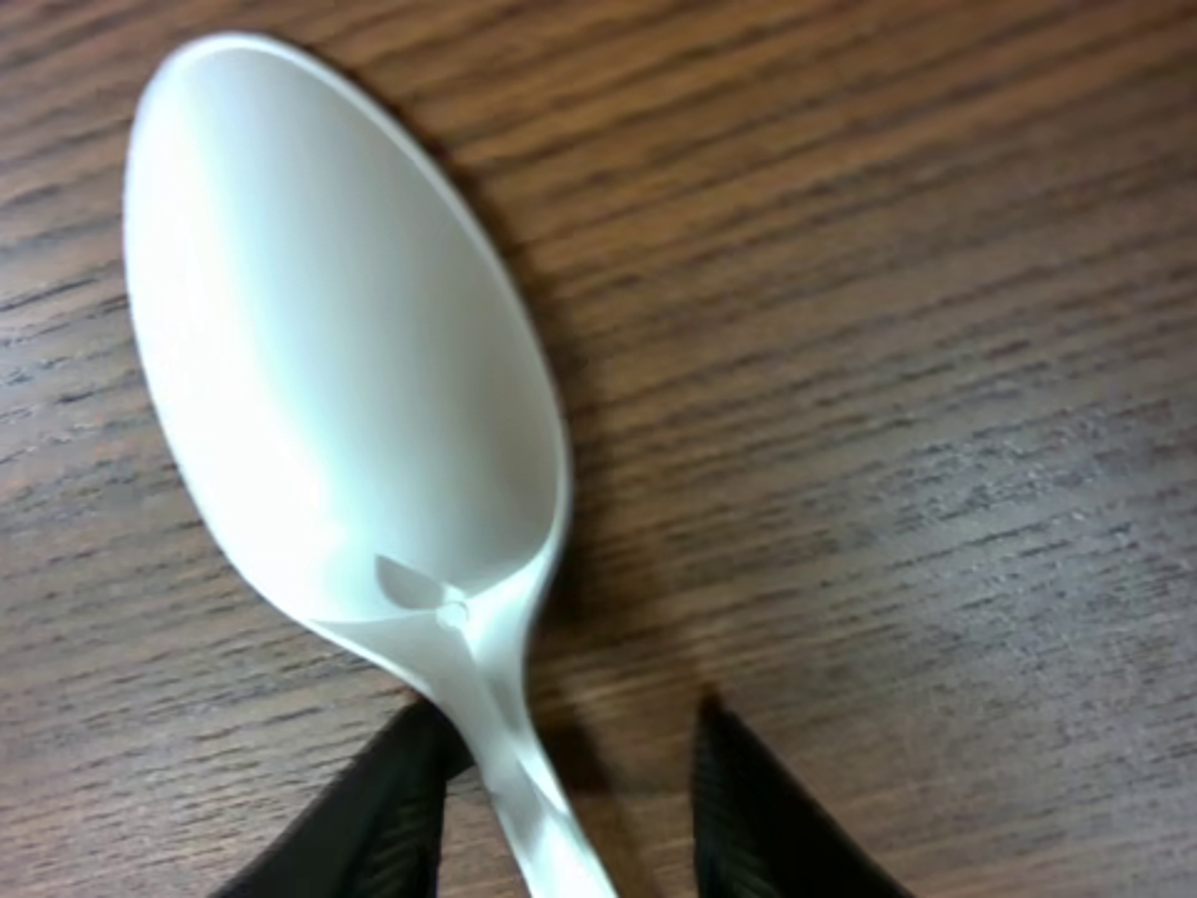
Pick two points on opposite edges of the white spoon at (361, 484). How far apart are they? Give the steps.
Actual size ≈ 3.8 cm
Edge pixels: (217, 542), (557, 406)
Apparent size = √((557 − 217)² + (542 − 406)²) = 366 px
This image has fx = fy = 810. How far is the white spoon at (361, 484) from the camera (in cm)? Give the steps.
Distance from the camera = focal length × actual size / apparent size = 810 × 3.8 / 366 = 8.4 cm
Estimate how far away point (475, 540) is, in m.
0.08
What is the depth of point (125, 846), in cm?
10.1
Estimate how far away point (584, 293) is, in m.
0.08
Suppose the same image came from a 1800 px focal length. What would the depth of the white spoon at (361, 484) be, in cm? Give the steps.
Distance from the camera = focal length × actual size / apparent size = 1800 × 3.8 / 366 = 18.7 cm
